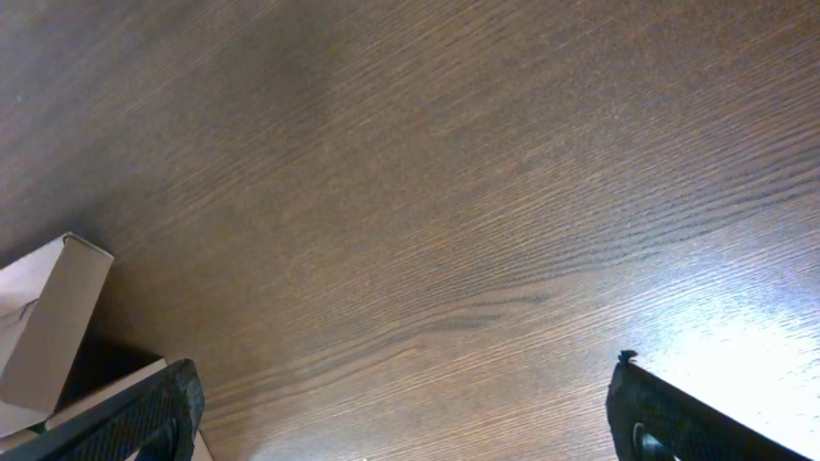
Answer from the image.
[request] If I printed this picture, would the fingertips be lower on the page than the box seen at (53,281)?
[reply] yes
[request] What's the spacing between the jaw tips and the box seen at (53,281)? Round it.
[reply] 13 inches
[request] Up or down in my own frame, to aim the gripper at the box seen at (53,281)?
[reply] down
